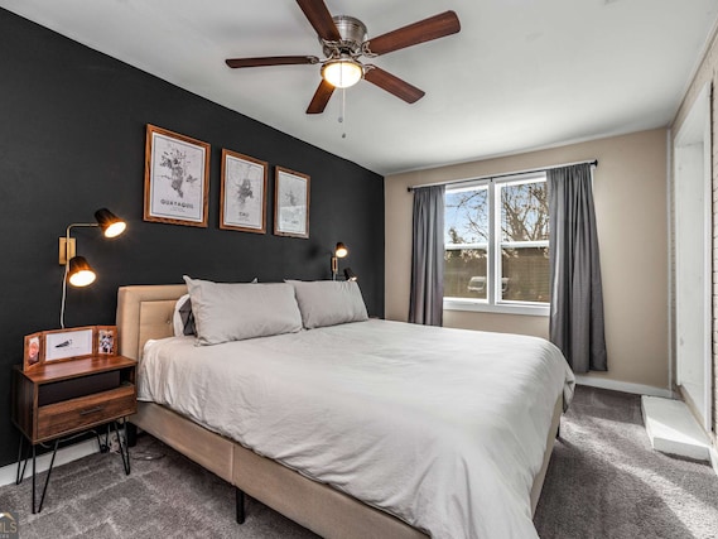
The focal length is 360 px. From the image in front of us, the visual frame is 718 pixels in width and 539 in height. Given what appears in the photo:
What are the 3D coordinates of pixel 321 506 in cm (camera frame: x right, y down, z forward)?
(-15, 89, 135)

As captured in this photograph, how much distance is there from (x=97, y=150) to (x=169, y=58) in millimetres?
782

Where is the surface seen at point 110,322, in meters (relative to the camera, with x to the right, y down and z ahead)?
(-1.65, 0.35, 2.30)

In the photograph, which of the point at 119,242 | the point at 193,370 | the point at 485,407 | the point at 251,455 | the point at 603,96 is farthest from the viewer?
the point at 603,96

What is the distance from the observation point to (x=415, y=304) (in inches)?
188

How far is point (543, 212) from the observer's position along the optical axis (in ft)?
13.7

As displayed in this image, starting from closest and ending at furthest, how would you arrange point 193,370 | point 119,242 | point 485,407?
point 485,407 → point 193,370 → point 119,242

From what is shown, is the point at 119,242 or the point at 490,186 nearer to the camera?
the point at 119,242

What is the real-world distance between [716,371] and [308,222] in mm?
3331

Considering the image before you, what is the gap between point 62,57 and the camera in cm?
209

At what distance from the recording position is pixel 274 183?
3.50m

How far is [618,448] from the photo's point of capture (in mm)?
2458

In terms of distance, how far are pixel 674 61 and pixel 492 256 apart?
7.79ft

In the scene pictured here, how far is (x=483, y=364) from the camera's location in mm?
1853

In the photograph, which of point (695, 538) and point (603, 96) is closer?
point (695, 538)

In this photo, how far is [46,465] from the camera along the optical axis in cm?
198

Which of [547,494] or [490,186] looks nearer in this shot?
[547,494]

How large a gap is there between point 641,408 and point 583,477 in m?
1.55

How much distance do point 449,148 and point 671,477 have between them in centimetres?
332

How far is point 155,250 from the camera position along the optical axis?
2577 mm

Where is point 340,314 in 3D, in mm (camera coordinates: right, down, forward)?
(-176, 403, 3191)

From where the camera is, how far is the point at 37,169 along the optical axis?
6.53 ft

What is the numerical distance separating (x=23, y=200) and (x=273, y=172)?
196 cm
